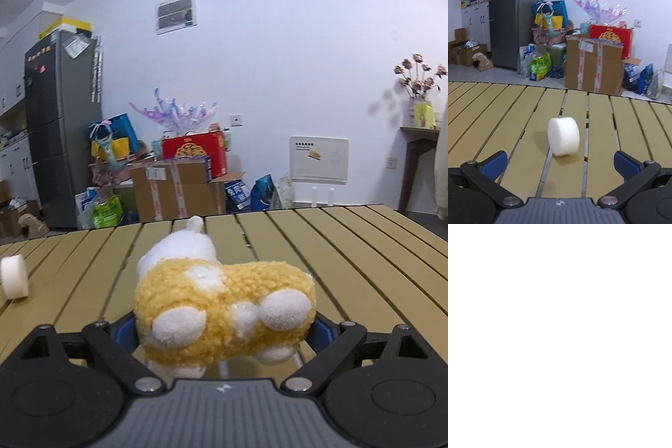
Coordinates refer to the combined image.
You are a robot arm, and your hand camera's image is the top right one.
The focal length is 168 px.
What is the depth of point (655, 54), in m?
1.599
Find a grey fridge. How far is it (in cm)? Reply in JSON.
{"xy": [515, 15], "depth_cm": 166.1}
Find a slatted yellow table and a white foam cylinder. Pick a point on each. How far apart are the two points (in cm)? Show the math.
Slatted yellow table: pixel (472, 114), depth ≈ 36.0 cm
White foam cylinder: pixel (563, 136), depth ≈ 24.6 cm
Difference in the image plane ≈ 21.6 cm
Depth difference = 36.0 - 24.6 = 11.4 cm
Straight-line distance = √(difference in the image plane² + depth difference²) = √(21.6² + 11.4²) = 24.4 cm
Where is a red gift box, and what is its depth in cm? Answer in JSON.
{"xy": [611, 35], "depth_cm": 136.7}
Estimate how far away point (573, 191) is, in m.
0.211
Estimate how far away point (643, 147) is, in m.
0.285
